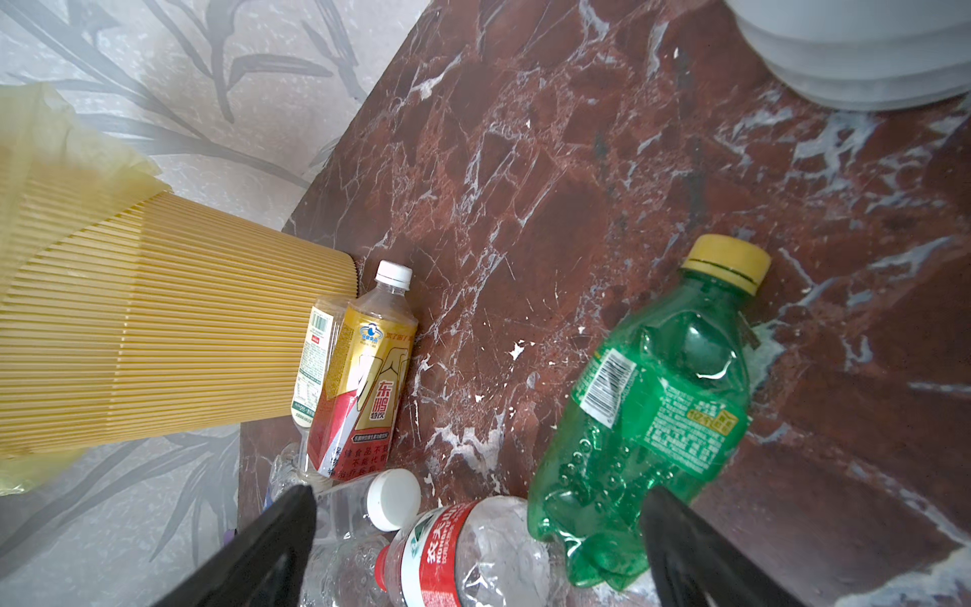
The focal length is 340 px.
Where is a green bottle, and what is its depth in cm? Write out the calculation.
Position in the image: (651, 399)
Endpoints: (565, 549), (765, 252)
Size in the image = √((765 − 565)² + (549 − 252)²) = 358 px
Actual size ≈ 14.8 cm
Distance = focal length × actual size / size in the image = 340 × 14.8 / 358 = 14.1 cm
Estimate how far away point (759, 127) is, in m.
0.167
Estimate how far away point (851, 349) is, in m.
0.137
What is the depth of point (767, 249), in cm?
15.9
